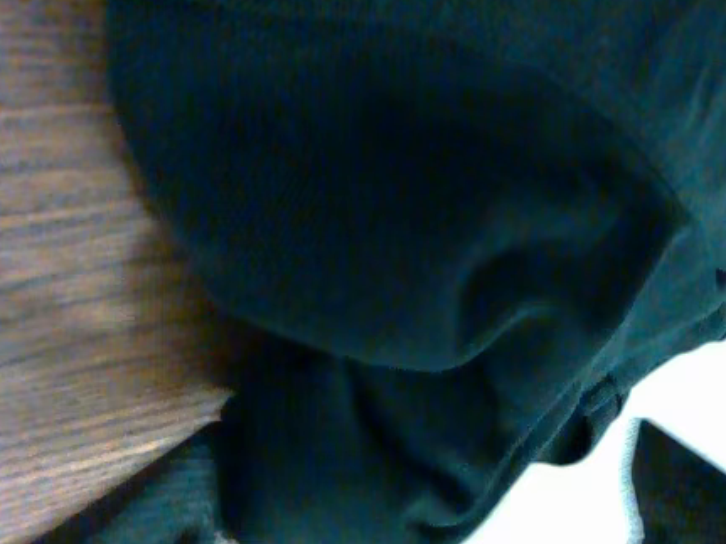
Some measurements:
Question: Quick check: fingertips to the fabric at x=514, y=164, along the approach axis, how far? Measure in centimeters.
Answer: 2.5 cm

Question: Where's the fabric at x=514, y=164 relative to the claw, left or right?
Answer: right

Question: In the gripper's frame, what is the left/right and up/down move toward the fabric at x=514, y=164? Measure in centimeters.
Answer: right 1.6 cm / up 4.4 cm

